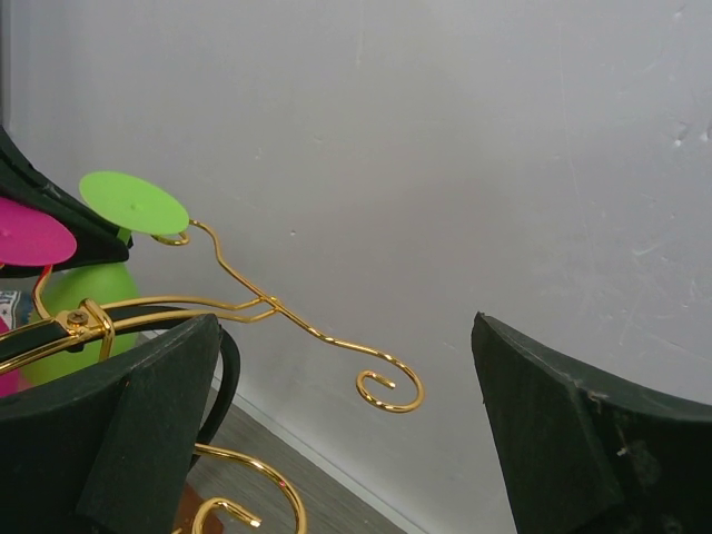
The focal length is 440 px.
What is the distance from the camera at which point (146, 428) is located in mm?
97

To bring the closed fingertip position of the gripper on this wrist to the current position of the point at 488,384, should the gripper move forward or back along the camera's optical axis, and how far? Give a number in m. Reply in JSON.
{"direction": "back", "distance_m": 0.018}

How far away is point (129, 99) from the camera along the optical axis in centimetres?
51.0

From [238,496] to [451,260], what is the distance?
1.054 feet

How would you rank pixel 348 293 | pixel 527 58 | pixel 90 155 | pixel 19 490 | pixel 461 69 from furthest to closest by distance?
pixel 90 155, pixel 348 293, pixel 461 69, pixel 527 58, pixel 19 490

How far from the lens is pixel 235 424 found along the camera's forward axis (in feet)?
1.695

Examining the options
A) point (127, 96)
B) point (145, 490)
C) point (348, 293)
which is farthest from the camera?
point (127, 96)

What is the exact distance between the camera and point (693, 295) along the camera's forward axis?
32.6cm

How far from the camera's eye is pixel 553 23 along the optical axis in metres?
0.316

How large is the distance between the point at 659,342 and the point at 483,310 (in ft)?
0.452

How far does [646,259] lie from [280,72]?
35.8cm

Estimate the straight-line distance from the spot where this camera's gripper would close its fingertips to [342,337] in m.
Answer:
0.334

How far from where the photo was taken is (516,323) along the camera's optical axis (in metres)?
0.391

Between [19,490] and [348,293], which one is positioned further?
[348,293]

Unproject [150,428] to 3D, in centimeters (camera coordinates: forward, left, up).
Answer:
(10.0, 4.6, -3.6)

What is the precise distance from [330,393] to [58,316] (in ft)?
1.175

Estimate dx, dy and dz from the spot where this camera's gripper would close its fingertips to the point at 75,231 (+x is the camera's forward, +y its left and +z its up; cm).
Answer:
(15.5, 19.1, 4.6)

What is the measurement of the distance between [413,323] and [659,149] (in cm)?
24.6

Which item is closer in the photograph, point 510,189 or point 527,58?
point 527,58

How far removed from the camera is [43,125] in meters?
0.588

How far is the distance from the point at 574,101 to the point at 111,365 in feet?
1.149

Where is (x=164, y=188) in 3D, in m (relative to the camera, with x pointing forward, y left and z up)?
(0.527, 0.225, 0.101)

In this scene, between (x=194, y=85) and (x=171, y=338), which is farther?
(x=194, y=85)

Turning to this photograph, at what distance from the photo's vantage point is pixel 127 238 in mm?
327

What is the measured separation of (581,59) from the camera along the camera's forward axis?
1.033ft

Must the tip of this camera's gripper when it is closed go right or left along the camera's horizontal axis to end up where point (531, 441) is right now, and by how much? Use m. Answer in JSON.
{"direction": "right", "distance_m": 0.044}

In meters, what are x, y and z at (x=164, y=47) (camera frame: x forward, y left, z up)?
(0.468, 0.201, 0.243)
